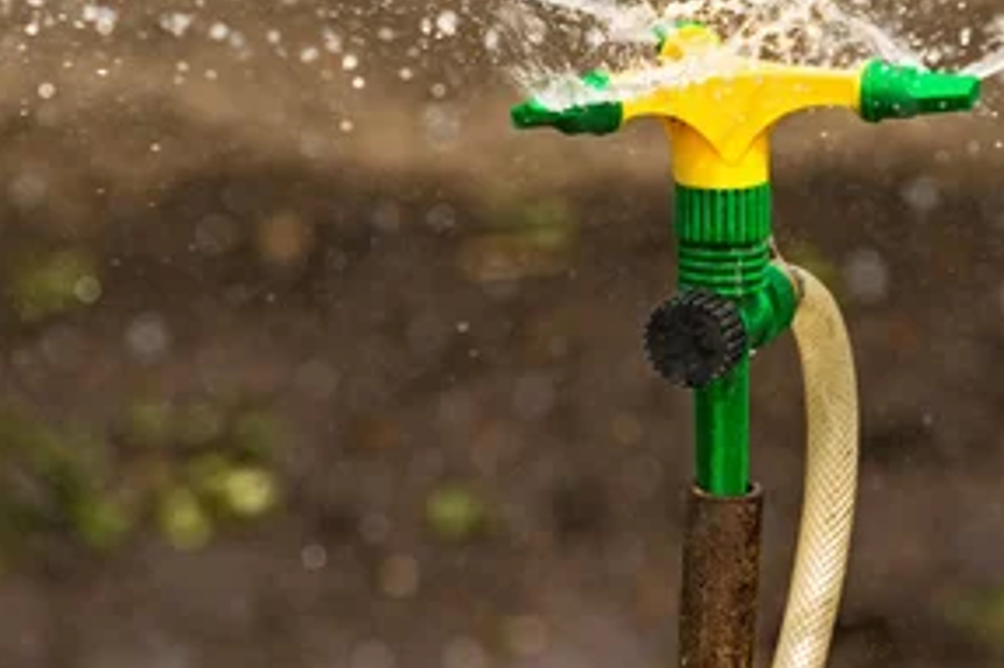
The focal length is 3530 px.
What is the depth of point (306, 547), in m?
1.759
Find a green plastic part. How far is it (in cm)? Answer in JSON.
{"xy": [764, 316], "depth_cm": 129.0}
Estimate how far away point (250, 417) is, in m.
1.747
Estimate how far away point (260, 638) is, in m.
1.770
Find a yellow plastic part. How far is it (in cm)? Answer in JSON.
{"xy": [732, 110], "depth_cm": 127.9}
